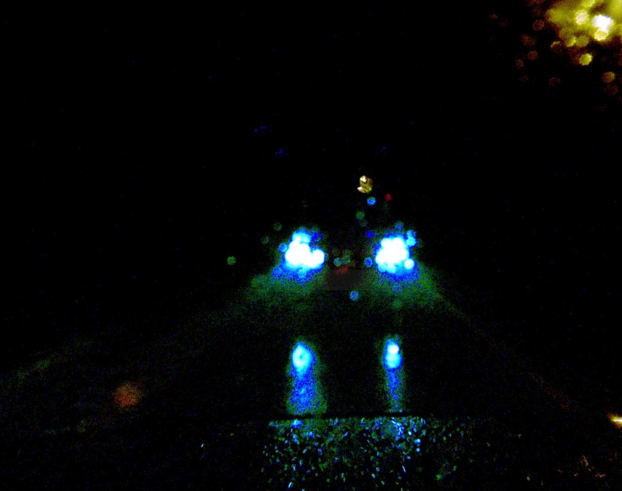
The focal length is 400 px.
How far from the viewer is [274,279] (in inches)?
390

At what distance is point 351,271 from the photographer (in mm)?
6171

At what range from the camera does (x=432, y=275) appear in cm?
965

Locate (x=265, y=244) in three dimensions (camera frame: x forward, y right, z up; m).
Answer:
(18.15, -1.99, 0.05)

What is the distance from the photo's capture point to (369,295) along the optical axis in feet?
20.1

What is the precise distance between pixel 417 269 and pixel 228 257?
6.42 meters

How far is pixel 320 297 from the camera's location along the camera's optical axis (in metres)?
6.07

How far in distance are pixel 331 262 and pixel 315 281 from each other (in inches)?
14.4

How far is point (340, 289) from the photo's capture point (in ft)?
19.9

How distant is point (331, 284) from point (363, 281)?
47cm

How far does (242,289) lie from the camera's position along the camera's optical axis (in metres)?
8.66

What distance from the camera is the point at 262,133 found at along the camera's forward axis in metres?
41.5

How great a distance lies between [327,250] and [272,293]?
7.41ft

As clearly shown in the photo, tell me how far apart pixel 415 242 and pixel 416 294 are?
37.8ft

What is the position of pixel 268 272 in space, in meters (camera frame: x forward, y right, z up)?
(10.93, -1.11, -0.70)

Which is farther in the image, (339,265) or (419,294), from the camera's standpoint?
(419,294)

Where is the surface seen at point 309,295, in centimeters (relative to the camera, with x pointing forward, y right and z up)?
(616, -2, -74)

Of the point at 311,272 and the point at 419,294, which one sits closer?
the point at 311,272

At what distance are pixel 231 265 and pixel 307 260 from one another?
653 centimetres

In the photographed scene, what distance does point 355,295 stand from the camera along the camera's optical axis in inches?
244

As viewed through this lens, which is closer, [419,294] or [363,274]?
[363,274]
